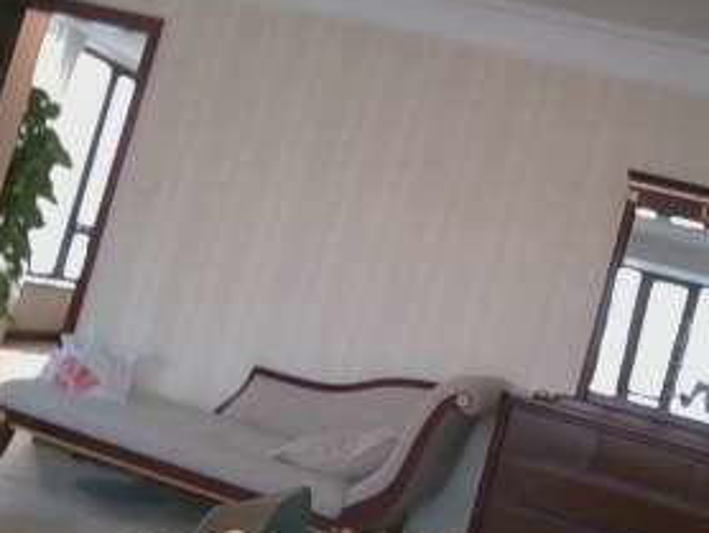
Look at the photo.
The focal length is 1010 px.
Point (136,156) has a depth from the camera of 4.66 m.
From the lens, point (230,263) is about 4.49 m away.
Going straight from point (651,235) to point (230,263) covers 1.81 m.
